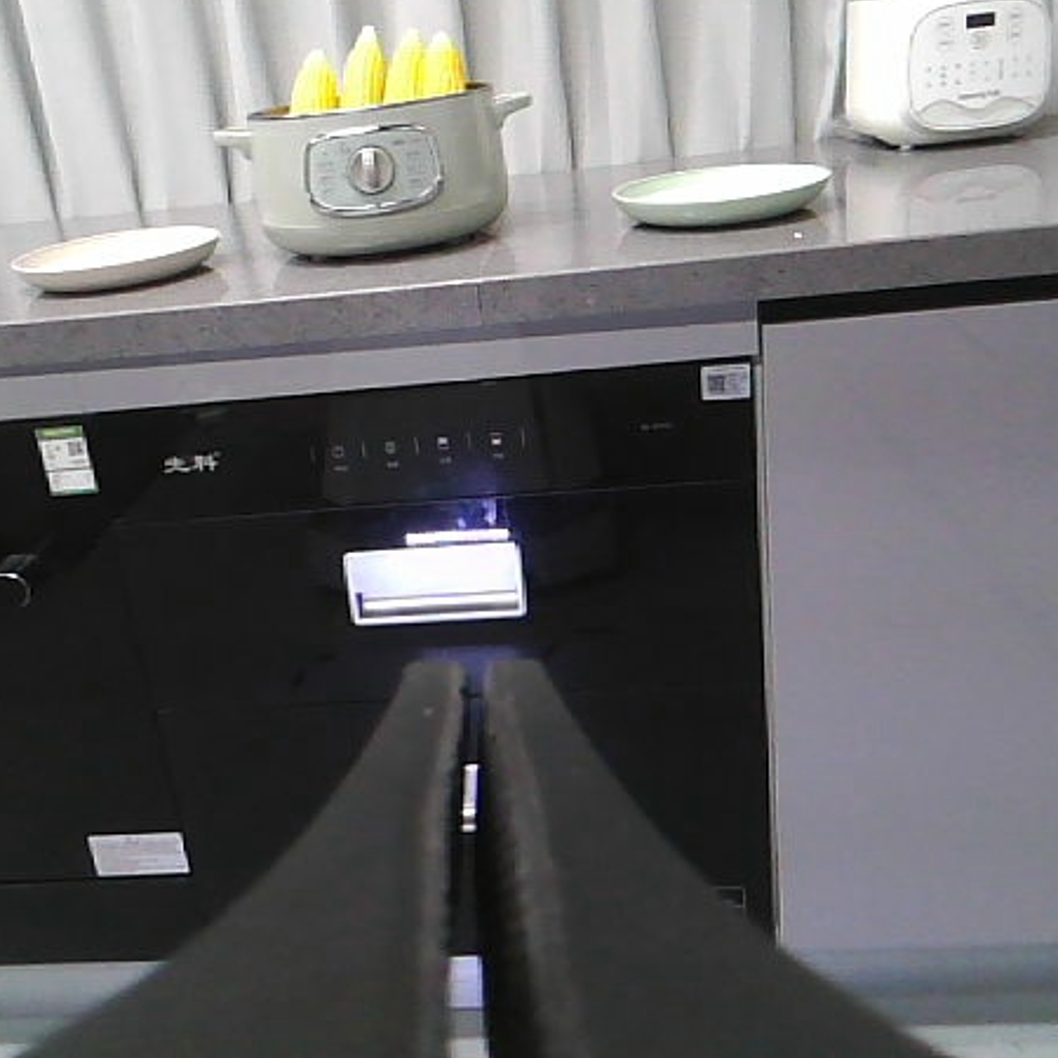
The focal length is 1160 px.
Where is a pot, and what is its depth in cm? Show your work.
Pixel: (400, 175)
Edges: (371, 107), (388, 250)
Size in pixels = √((388 - 371)² + (250 - 107)²) = 144 px
Actual size ≈ 12.3 cm
Depth = focal length × actual size / size in pixels = 1160 × 12.3 / 144 = 99.1 cm
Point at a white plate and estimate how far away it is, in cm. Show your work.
Pixel: (109, 269)
Edges: (21, 275), (216, 243)
Size in pixels = √((216 - 21)² + (275 - 243)²) = 198 px
Actual size ≈ 17.7 cm
Depth = focal length × actual size / size in pixels = 1160 × 17.7 / 198 = 103.7 cm
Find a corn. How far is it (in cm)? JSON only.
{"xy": [323, 88], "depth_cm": 115.6}
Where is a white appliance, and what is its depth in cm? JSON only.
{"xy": [951, 41], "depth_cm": 124.4}
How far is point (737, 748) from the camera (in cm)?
110.7
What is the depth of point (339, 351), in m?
0.99
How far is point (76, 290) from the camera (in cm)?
108.9
